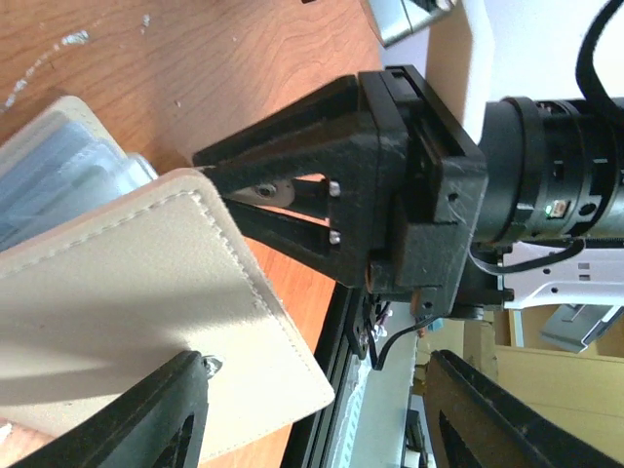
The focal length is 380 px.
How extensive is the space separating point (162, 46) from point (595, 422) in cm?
328.1

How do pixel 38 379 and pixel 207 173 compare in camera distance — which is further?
pixel 207 173

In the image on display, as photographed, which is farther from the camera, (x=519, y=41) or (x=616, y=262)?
(x=519, y=41)

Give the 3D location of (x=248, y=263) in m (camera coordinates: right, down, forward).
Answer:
(-0.014, 0.006, 0.087)

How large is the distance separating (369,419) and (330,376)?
0.180 meters

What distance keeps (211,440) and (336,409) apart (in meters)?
0.255

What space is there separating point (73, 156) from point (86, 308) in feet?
0.195

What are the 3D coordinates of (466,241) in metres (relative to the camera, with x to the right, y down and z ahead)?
(0.047, 0.002, 0.115)

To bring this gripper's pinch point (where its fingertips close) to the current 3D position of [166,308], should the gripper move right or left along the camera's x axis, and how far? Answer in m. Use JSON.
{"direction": "left", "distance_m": 0.035}

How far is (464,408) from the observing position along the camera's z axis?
7.2 centimetres

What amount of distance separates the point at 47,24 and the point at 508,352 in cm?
320.1

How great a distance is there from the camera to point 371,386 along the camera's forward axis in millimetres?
491

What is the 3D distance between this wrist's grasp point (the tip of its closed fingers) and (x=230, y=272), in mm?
34

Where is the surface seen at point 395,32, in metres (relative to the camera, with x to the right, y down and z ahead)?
(0.025, -0.059, 0.110)

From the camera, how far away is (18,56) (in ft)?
0.343

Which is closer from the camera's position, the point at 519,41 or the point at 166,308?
the point at 166,308

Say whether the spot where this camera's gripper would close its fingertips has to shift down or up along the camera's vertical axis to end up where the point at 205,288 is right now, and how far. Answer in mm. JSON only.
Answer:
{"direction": "up", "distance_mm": 23}

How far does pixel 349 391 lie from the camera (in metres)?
0.392

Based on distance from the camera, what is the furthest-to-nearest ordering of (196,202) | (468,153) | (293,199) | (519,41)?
(519,41) → (293,199) → (468,153) → (196,202)

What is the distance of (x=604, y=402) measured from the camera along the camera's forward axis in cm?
246.9

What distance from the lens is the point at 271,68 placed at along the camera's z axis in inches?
9.52

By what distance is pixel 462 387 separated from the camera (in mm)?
73

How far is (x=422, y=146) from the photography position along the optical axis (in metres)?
0.119

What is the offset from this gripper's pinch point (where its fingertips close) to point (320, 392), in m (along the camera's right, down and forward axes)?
(0.002, 0.017, 0.031)

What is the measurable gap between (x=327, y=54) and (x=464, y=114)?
0.833ft

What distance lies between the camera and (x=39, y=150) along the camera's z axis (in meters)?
0.110

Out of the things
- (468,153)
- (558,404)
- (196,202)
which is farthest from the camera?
(558,404)
